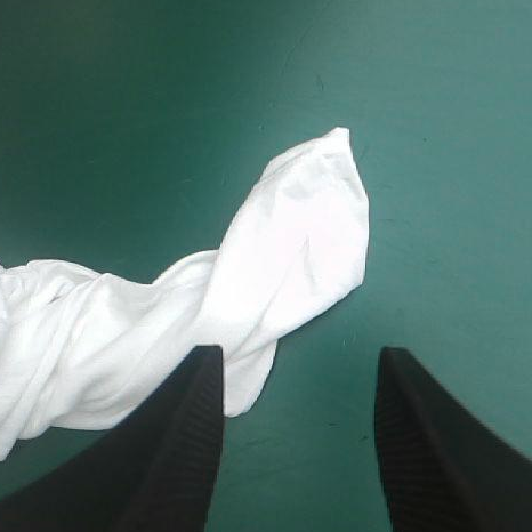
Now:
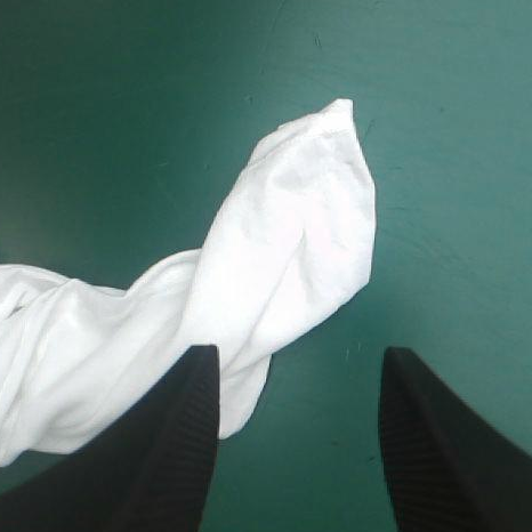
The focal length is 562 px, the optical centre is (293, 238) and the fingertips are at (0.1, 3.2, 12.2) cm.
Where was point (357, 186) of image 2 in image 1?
[353, 199]
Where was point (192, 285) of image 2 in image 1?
[210, 279]
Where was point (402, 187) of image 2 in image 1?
[391, 203]
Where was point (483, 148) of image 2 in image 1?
[460, 172]
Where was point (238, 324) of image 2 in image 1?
[249, 310]
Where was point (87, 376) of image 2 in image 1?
[118, 352]
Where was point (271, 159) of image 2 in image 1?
[280, 174]
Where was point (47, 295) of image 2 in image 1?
[83, 286]
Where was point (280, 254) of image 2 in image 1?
[286, 253]
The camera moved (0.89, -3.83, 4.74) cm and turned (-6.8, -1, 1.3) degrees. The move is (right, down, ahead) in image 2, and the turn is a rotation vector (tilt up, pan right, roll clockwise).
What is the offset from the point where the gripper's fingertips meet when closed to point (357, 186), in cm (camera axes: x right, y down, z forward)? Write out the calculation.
In image 1: (353, 199)
Lens distortion: small
Corrected for the turn = (353, 199) rotated by (6.8, 1, -1.3) degrees = (362, 129)
Parallax in y = 129 - 186 = -57 px
Pixels from centre = 129 - 238 = -109 px
Depth = (focal length * move down - pixels from centre * move ahead) / parallax = (562 * (-3.83) - (-109) * 4.74) / (-57) = (-2152.46 - (-516.66)) / (-57) = -1635.8 / (-57) = 28.7 cm
Right of the camera = (x - centre x) * depth / focal length = (357 - 293) * 28.7 / 562 = 3.3 cm
Down from the camera = (y - centre y) * depth / focal length = (186 - 238) * 28.7 / 562 = -2.7 cm
From the fingertips = (right, down, depth) - fingertips = (3.3, -2.7, 28.7) - (0.1, 3.2, 12.2) = (3.2, -5.9, 16.5) cm
Would closing now pinch that exact spot? no
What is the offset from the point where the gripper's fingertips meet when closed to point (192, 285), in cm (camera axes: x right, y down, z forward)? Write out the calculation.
In image 1: (210, 279)
Lens distortion: small
Corrected for the turn = (210, 279) rotated by (6.8, 1, -1.3) degrees = (220, 214)
Parallax in y = 214 - 285 = -71 px
Pixels from centre = 214 - 238 = -24 px
Depth = (focal length * move down - pixels from centre * move ahead) / parallax = (562 * (-3.83) - (-24) * 4.74) / (-71) = (-2152.46 - (-113.76)) / (-71) = -2038.7 / (-71) = 28.7 cm
Right of the camera = (x - centre x) * depth / focal length = (192 - 293) * 28.7 / 562 = -5.2 cm
Down from the camera = (y - centre y) * depth / focal length = (285 - 238) * 28.7 / 562 = 2.4 cm
From the fingertips = (right, down, depth) - fingertips = (-5.2, 2.4, 28.7) - (0.1, 3.2, 12.2) = (-5.3, -0.8, 16.5) cm
Would closing now pinch that exact spot? no
